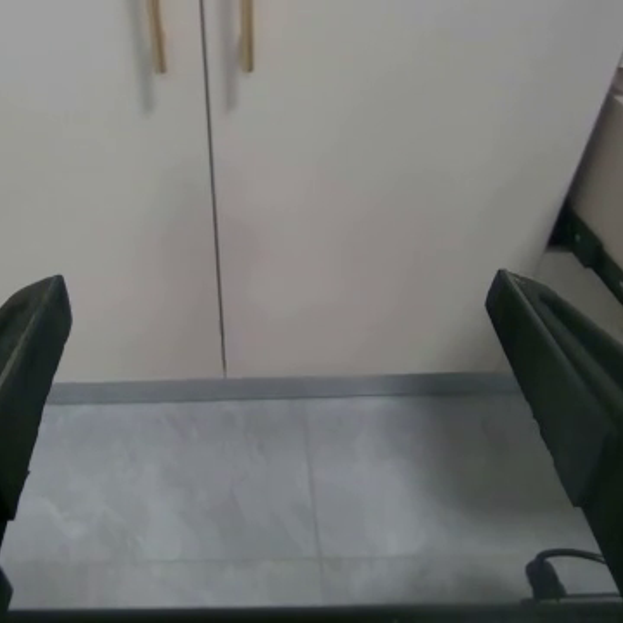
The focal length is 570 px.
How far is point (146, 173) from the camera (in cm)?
60.5
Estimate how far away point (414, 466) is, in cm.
85.0
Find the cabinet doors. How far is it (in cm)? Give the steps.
Pixel: (383, 156)
Edge pixels: (215, 187), (566, 187)
Apparent size = 566 − 215 = 351 px
True size ≈ 39.1 cm
Distance = focal length × true size ÷ apparent size = 570 × 39.1 ÷ 351 = 63.5 cm
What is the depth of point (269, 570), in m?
0.75
